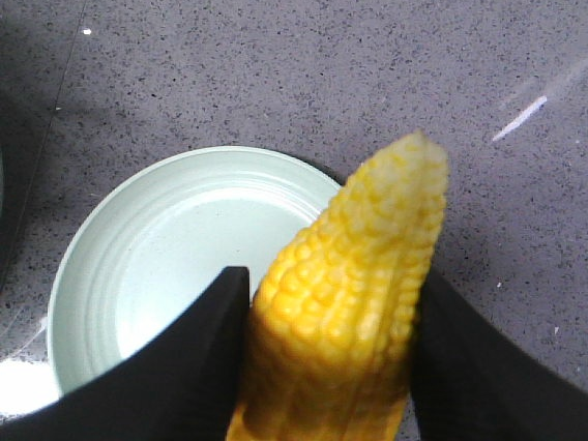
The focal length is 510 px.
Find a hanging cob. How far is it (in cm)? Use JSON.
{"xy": [347, 266], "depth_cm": 9.7}
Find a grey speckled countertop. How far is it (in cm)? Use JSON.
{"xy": [312, 48], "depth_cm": 37.8}
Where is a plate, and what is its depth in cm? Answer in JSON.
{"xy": [156, 256], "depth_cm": 32.1}
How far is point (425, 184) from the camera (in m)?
0.098
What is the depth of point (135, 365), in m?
0.076
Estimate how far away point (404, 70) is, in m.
0.382
